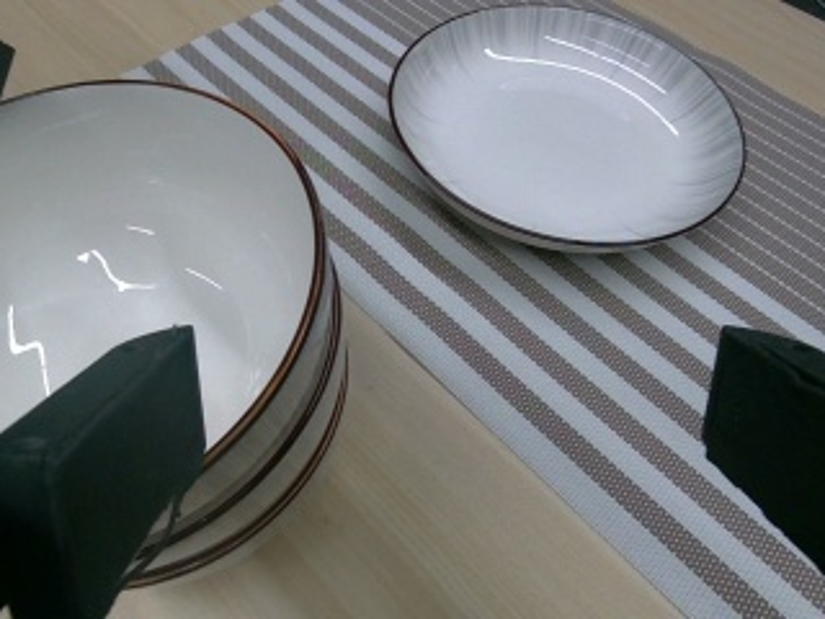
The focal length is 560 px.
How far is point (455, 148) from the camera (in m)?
0.30
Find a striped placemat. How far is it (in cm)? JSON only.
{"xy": [565, 341], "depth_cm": 25.2}
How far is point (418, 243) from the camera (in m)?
0.28
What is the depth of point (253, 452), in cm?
11.4
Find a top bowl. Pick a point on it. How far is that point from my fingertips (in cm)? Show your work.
Where the fingertips would meet: at (448, 341), depth ≈ 11.2 cm
Top bowl: at (565, 122), depth ≈ 31.8 cm
Ahead = object depth - fingertip depth = 31.8 - 11.2 = 20.6 cm
Right of the fingertips ≈ 8.3 cm
Down from the fingertips ≈ -11.3 cm
Straight-line distance = √(ahead² + right² + down²) = √(20.6² + 8.3² + (-11.3)²) = 24.9 cm
